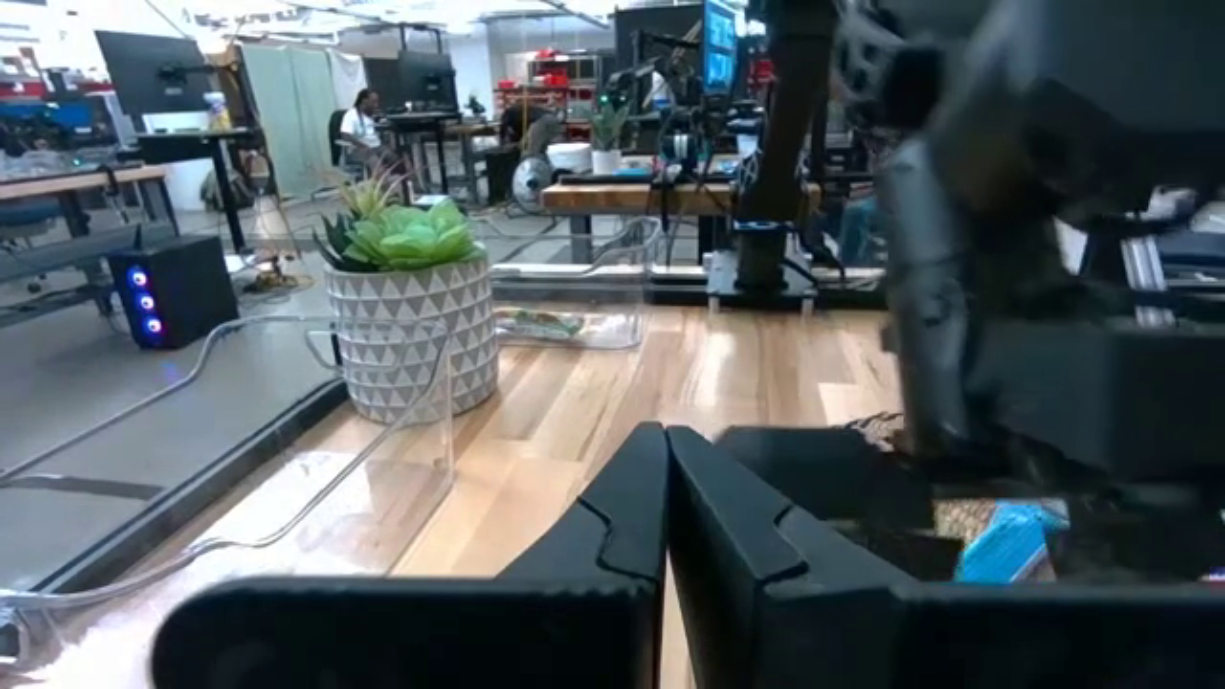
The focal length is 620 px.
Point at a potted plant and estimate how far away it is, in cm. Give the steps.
Position in the image: (406, 259)
Endpoints: (336, 311), (488, 278)
Size in the image = sqrt((488 - 336)**2 + (311 - 278)**2) = 156 px
True size ~ 11.9 cm
Depth = focal length * true size / size in the image = 620 * 11.9 / 156 = 47.3 cm
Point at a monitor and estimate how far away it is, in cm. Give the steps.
Position in the image: (155, 64)
Endpoints: (111, 77), (205, 61)
Size in the image = sqrt((205 - 111)**2 + (77 - 61)**2) = 95 px
True size ~ 58.0 cm
Depth = focal length * true size / size in the image = 620 * 58.0 / 95 = 378.5 cm
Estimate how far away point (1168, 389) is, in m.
0.147
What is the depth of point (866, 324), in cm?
68.2
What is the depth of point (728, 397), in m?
0.532
